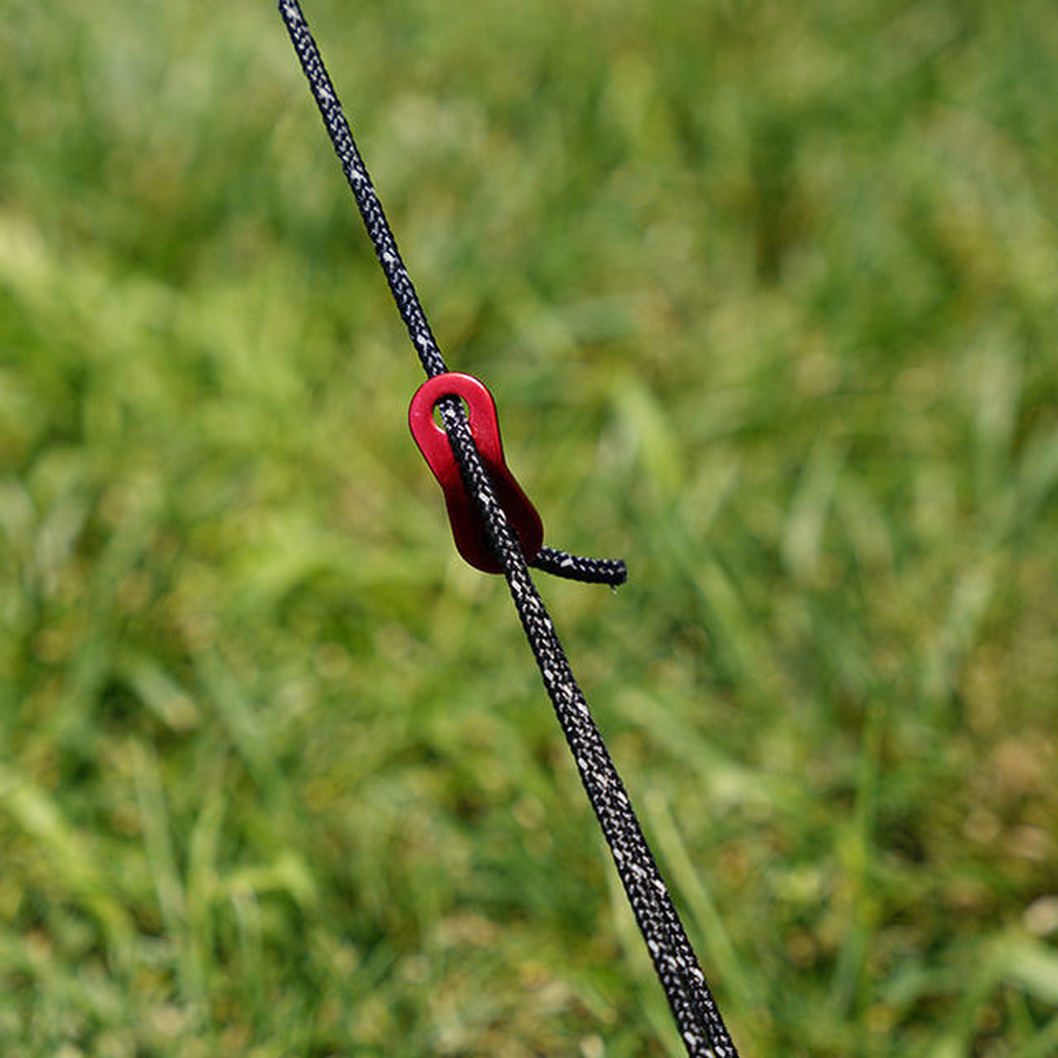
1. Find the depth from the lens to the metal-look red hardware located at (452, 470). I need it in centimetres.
32.2 cm.
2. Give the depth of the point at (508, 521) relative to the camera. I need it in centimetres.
31.8 cm.
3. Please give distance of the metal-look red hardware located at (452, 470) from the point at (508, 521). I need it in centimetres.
1.3 cm.
